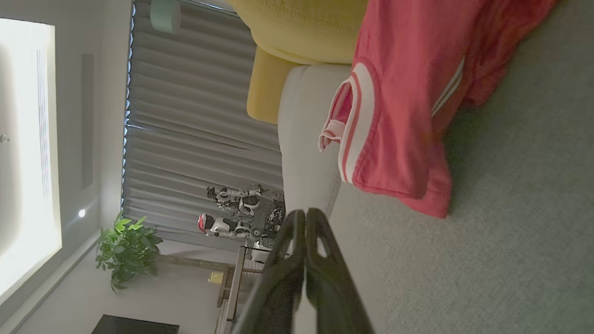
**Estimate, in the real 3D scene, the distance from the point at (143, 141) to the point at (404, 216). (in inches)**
~164.8 inches

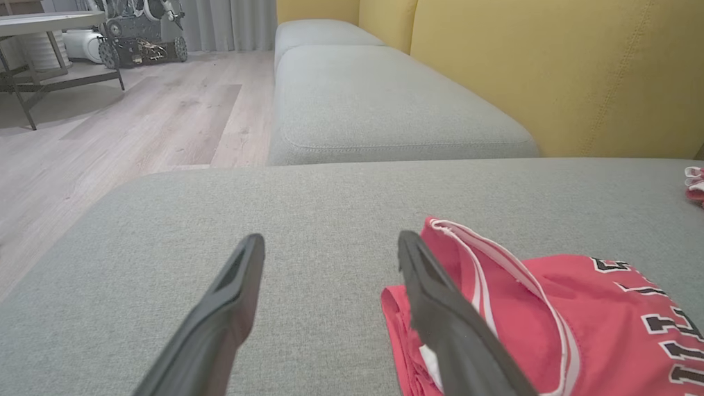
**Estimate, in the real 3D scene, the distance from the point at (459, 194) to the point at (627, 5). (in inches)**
~20.1 inches

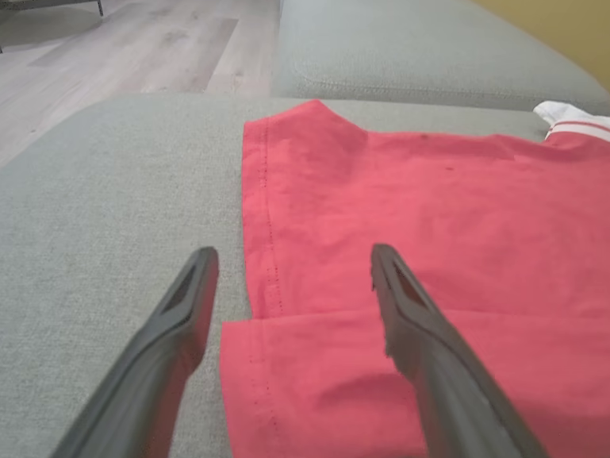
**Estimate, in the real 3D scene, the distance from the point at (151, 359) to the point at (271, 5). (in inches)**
~111.6 inches

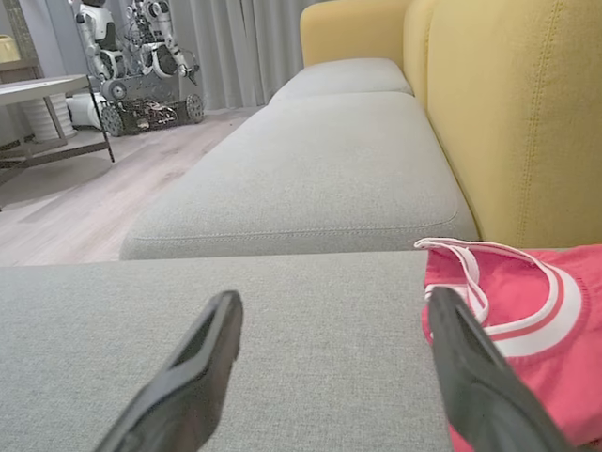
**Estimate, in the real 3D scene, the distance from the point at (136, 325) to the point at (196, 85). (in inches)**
~132.5 inches

